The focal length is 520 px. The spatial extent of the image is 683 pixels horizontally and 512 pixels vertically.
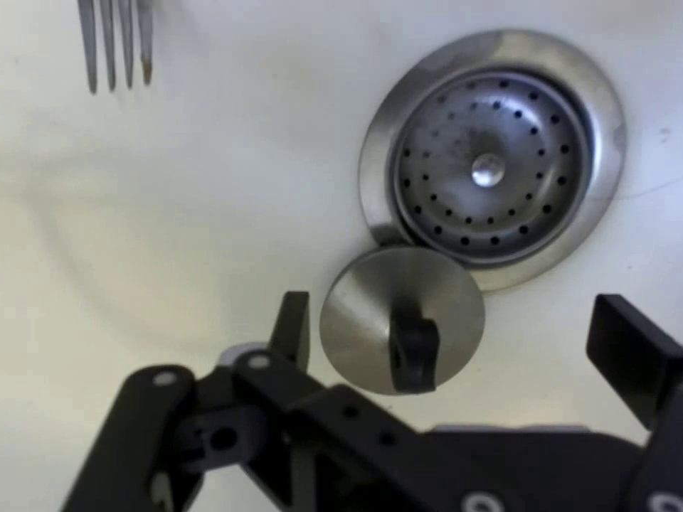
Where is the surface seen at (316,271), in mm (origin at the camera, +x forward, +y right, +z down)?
(234, -11, 7)

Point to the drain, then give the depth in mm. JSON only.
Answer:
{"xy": [487, 171], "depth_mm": 220}

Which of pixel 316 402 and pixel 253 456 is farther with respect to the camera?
pixel 253 456

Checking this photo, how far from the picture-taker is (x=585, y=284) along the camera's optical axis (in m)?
0.243

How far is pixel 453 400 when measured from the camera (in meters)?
0.267

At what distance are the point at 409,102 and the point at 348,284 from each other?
3.22 inches

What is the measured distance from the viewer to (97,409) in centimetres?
25.6

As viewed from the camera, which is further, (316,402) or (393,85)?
(393,85)

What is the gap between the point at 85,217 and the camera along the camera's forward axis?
218 millimetres

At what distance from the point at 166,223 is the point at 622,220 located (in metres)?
0.198

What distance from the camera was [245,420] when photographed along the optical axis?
114 mm

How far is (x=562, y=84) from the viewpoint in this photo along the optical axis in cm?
20.3

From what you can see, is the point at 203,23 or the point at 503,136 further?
the point at 503,136

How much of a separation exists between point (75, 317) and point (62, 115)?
0.091 m

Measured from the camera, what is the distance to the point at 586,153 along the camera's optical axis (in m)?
0.215

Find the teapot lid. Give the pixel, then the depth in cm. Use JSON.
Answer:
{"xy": [374, 320], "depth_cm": 23.7}

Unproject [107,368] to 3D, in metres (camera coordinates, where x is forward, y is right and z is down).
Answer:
(0.249, -0.111, 0.054)

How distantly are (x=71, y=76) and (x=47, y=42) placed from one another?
0.013 meters

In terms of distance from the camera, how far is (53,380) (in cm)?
25.0
